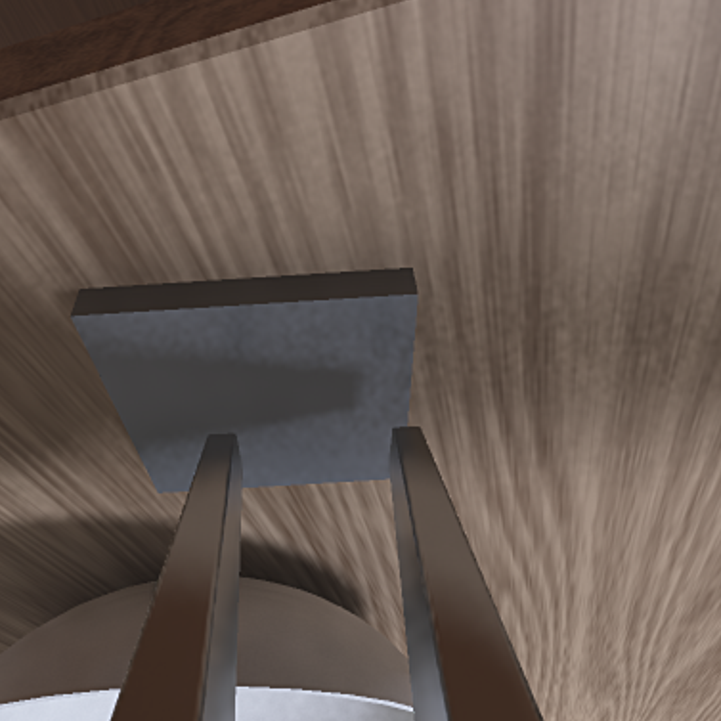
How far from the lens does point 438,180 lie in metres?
0.11

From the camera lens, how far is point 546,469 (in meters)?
0.18

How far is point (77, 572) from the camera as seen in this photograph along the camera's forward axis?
0.691 ft

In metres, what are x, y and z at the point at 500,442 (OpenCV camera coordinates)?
(0.037, 0.022, 0.168)

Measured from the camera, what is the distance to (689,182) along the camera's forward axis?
112mm

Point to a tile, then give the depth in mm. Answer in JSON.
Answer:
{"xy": [259, 371], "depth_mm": 128}

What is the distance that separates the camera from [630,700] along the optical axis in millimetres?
393

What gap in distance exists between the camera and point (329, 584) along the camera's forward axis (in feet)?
0.76

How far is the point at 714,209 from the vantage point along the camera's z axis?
0.12 metres

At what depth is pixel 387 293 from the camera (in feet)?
0.38
